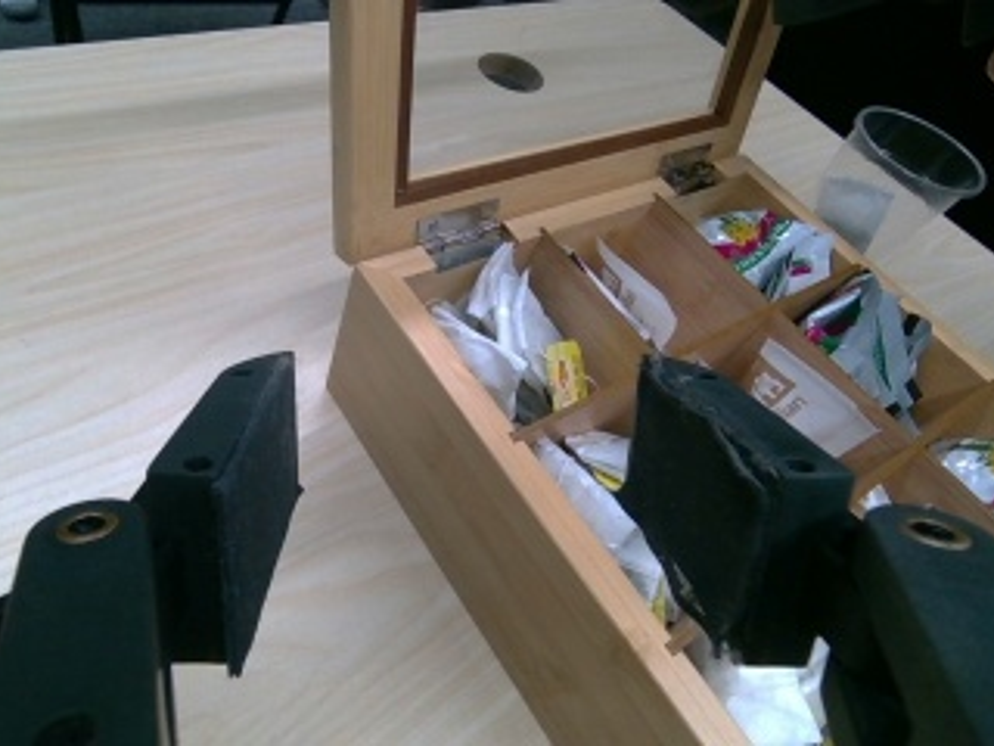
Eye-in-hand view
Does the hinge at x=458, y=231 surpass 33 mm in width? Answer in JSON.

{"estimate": false}

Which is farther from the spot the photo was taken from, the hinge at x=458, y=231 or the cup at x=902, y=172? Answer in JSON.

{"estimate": "cup"}

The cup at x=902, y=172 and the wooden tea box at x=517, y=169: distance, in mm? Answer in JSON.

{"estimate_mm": 211}

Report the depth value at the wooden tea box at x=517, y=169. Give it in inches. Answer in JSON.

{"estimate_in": 10.1}

